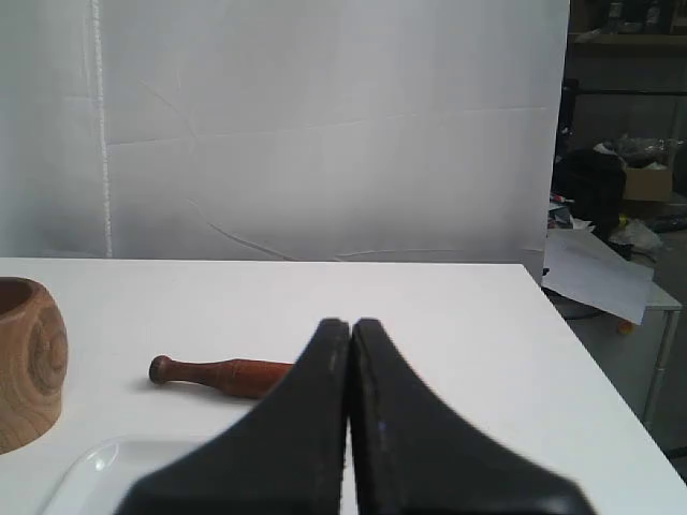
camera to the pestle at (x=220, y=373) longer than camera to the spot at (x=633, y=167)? no
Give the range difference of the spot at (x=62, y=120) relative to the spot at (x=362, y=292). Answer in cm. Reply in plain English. The camera's distance to the spot at (x=62, y=120) is greater than its distance to the spot at (x=362, y=292) by 11.1 cm.
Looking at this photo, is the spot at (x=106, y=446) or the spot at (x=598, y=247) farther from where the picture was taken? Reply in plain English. Depth comparison of the spot at (x=106, y=446) and the spot at (x=598, y=247): the farther is the spot at (x=598, y=247).
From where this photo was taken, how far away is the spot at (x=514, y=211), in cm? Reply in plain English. The distance from the camera to the spot at (x=514, y=211) is 78.2 cm.
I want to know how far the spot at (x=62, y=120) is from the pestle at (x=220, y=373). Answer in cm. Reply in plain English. The segment joining the spot at (x=62, y=120) and the pestle at (x=220, y=373) has a length of 50.6 cm.
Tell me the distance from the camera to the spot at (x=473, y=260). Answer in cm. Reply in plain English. Seen from the camera, the spot at (x=473, y=260) lies at a depth of 80.9 cm.
